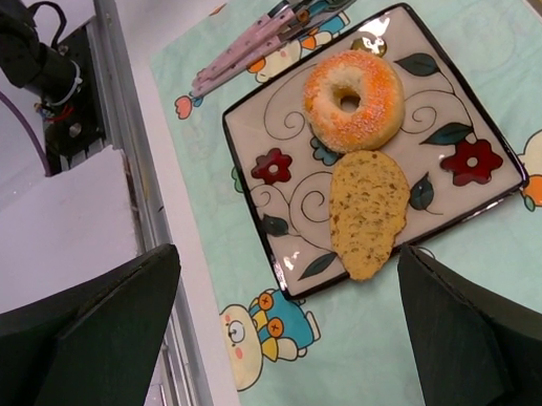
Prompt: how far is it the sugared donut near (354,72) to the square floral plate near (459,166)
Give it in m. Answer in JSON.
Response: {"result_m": 0.115}

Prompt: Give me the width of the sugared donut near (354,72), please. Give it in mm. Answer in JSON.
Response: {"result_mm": 84}

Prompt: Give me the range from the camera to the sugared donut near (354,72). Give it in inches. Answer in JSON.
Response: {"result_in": 13.5}

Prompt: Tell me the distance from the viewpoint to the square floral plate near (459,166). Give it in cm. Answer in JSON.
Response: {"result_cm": 32.0}

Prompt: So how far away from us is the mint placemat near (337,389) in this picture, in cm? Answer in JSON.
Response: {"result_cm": 32.1}

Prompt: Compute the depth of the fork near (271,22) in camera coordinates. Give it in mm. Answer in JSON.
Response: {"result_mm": 439}

